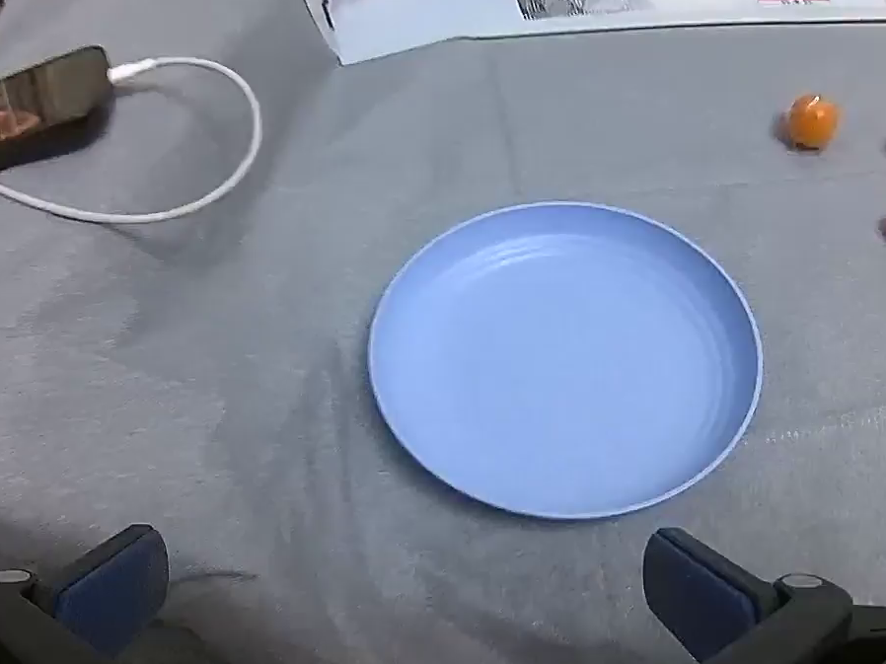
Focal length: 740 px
Operator: Want the phone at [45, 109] closer to the image centre? Push it from which side, right or left?
Robot: Left
Operator: Which way must the camera pan, right or left, for the phone to leave the frame without ever passing the middle?
Robot: Right
